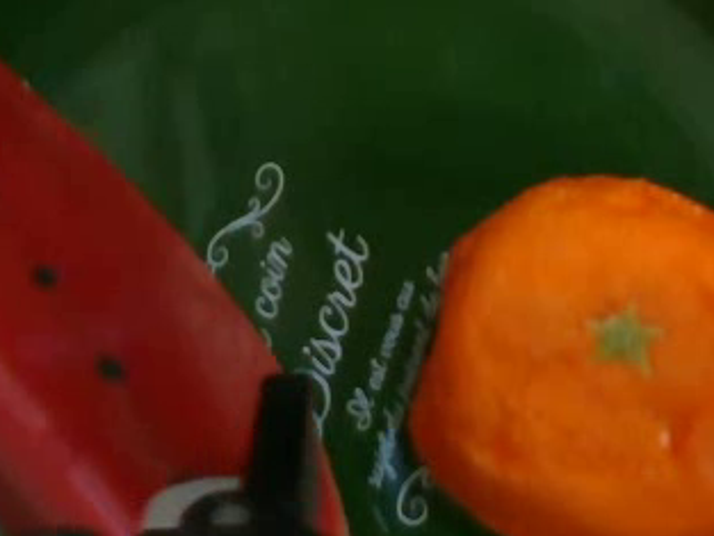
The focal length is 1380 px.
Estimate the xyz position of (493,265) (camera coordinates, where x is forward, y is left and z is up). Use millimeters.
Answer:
(202, -20, 0)

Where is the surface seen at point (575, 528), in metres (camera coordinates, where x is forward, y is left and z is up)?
(0.199, -0.031, -0.037)

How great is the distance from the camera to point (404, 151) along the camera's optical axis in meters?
0.251

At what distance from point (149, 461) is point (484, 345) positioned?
5.1cm

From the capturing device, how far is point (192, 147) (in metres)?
0.257

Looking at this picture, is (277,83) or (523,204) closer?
(523,204)

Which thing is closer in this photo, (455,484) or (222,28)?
(455,484)

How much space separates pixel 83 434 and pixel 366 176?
92 millimetres

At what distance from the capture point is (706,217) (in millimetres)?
202

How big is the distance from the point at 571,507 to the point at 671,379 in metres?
0.023

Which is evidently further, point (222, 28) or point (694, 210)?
point (222, 28)

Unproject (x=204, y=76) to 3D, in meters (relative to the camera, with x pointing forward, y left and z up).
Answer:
(0.258, 0.029, 0.036)

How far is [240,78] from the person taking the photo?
257mm

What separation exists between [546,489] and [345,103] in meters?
0.089

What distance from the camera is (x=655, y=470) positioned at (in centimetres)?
19.3

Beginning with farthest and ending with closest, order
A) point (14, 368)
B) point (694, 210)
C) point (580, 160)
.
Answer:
point (580, 160) → point (694, 210) → point (14, 368)

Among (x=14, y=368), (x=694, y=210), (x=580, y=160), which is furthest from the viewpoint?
(x=580, y=160)

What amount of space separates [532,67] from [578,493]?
8.7 cm

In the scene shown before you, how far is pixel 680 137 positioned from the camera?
243mm

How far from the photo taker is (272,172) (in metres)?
0.254

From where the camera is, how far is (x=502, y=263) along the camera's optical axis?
0.201m

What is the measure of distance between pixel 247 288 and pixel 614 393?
0.081 meters

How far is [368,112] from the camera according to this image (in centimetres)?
25.3
